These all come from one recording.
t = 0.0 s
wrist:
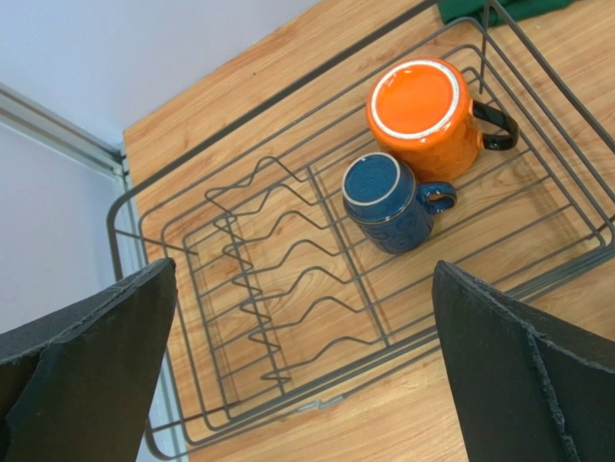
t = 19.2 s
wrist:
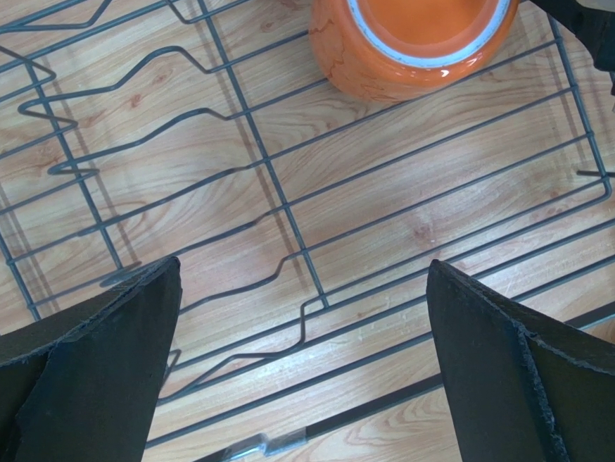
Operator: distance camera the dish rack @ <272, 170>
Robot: 29.6 centimeters
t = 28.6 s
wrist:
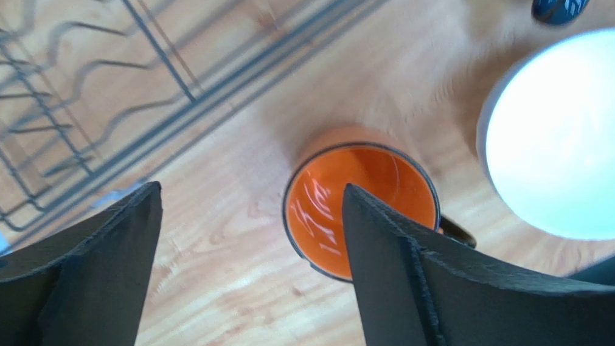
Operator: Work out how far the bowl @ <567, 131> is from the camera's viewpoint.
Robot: 27.7 centimeters
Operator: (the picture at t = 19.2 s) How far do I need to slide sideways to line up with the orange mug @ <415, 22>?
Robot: right: 4.6 centimeters
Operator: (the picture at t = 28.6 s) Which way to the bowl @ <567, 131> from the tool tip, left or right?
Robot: right
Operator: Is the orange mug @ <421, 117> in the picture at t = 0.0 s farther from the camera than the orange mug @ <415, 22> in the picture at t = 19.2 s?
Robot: yes
